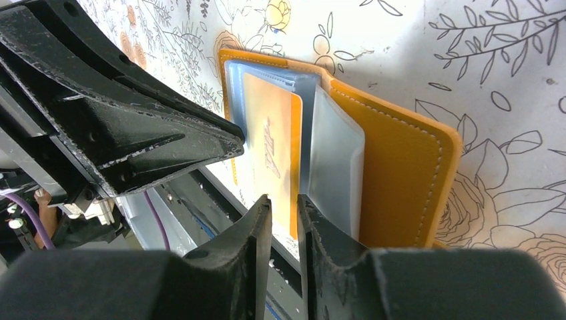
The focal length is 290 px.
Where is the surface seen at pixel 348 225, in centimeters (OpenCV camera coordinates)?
(2.8, 2.8, 13.0)

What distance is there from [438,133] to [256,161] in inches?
4.48

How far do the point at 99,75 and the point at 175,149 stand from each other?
0.174ft

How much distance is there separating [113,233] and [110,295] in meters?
1.739

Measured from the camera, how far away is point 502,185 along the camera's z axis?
96mm

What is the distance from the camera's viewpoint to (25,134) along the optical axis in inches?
5.43

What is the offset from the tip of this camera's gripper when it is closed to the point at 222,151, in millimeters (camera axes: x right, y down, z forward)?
(-37, -26, 24)

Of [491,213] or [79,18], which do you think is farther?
[79,18]

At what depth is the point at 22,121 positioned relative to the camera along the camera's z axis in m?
0.133

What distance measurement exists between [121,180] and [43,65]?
2.83 inches

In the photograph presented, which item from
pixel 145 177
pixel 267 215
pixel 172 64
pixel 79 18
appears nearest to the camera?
pixel 267 215

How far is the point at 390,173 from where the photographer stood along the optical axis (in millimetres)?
116

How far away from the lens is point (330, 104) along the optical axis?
12.6 centimetres

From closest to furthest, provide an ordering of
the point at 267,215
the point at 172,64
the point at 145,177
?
the point at 267,215
the point at 145,177
the point at 172,64

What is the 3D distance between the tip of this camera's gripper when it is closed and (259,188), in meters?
0.050

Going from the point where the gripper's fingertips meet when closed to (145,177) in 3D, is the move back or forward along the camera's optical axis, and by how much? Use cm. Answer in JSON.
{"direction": "forward", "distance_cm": 2.8}

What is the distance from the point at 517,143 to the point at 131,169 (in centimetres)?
18.9

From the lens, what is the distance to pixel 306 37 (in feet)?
0.444

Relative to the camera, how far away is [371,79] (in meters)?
0.118

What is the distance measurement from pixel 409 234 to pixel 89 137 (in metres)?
0.165

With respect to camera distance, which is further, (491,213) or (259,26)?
(259,26)

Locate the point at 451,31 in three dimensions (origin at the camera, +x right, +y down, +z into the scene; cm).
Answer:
(5.3, -4.2, 9.1)

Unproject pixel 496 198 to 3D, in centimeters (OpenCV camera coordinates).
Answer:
(7.3, 1.2, 9.9)

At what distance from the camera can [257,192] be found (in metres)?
0.202

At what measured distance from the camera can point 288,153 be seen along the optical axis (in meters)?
0.159

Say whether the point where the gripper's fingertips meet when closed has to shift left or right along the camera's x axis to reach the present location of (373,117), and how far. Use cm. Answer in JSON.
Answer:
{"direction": "right", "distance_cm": 3.6}

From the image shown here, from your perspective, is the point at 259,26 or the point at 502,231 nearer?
the point at 502,231
